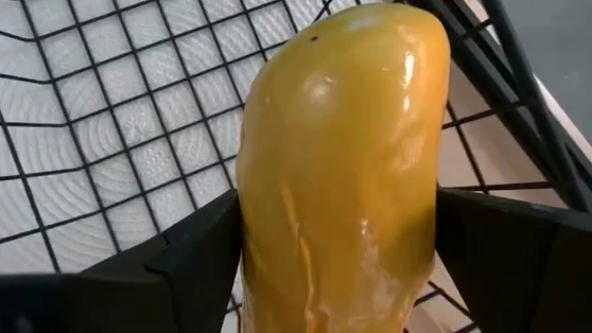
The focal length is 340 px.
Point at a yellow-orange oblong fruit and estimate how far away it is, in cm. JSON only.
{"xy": [341, 153], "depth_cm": 7.3}
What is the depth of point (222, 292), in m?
0.082
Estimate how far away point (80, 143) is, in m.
0.216
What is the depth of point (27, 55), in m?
0.217
